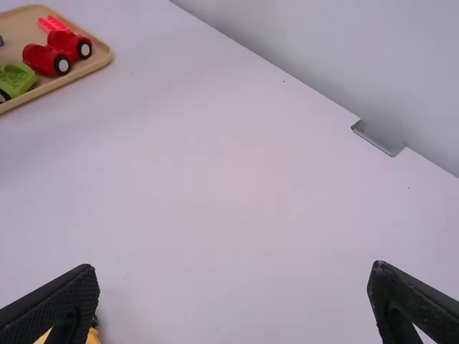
You point straight at the dark wheel at column 3, row 96 after moving 29.8 cm left and 0.7 cm up.
The remaining forward travel before the fingers are even with the dark wheel at column 3, row 96 is 30.1 cm.
